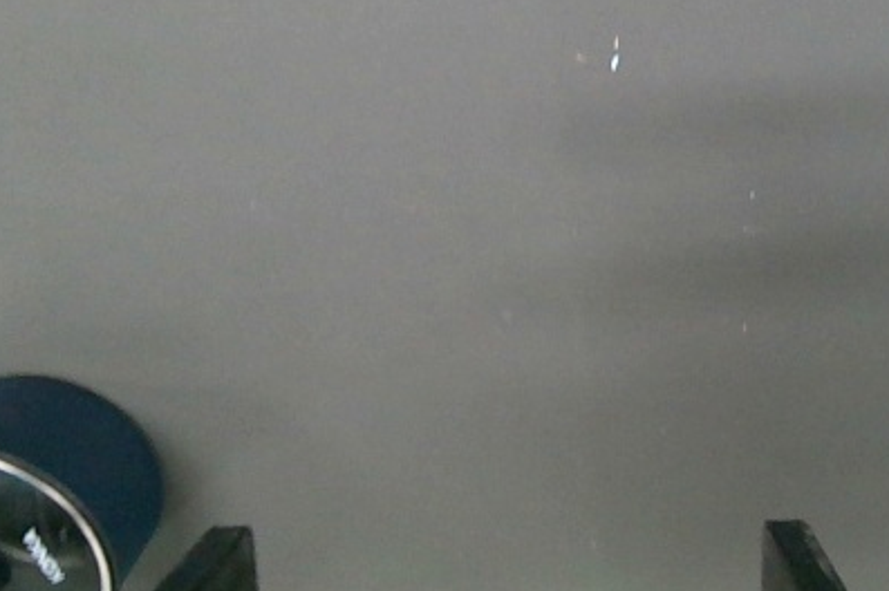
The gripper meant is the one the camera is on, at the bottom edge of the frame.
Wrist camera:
**Exercise: find the lateral displacement from the fingertips to the dark-blue steel-lined cup at column 12, row 489. [meters] Round it.**
left: 0.30 metres

**Project the fingertip-to-dark-blue steel-lined cup at column 12, row 489 vector onto the approach axis: how long is it in meters? Round it.**
0.30 metres

